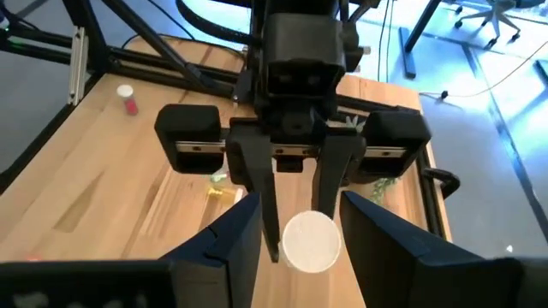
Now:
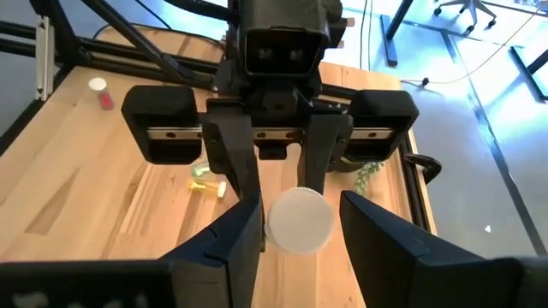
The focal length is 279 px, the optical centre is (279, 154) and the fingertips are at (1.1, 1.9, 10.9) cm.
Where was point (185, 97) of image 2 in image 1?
[211, 117]
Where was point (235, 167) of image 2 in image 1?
[254, 182]
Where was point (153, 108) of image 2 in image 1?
[183, 126]
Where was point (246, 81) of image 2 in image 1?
[266, 100]
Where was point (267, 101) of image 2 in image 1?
[286, 121]
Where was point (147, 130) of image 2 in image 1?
[176, 144]
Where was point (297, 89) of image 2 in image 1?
[314, 110]
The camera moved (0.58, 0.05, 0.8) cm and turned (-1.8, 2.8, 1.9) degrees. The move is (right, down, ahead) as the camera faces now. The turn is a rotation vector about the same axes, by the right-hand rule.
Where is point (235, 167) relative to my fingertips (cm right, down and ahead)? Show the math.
In image 1: (254, 182)
Lens distortion: small
With the camera's turn undone = (254, 182) rotated by (1.8, -2.8, -1.9) degrees = (241, 174)
Disparity in y = 174 - 167 = 7 px, too small to triangulate
Depth ≈ 16.9 cm
Right of the camera = (x - centre x) * depth / focal length = (235 - 279) * 16.9 / 279 = -2.7 cm
Down from the camera = (y - centre y) * depth / focal length = (167 - 154) * 16.9 / 279 = 0.8 cm
From the fingertips = (right, down, depth) - fingertips = (-2.7, 0.8, 16.9) - (1.1, 1.9, 10.9) = (-3.8, -1.1, 6.0) cm
Is that point where the fingertips would close? no
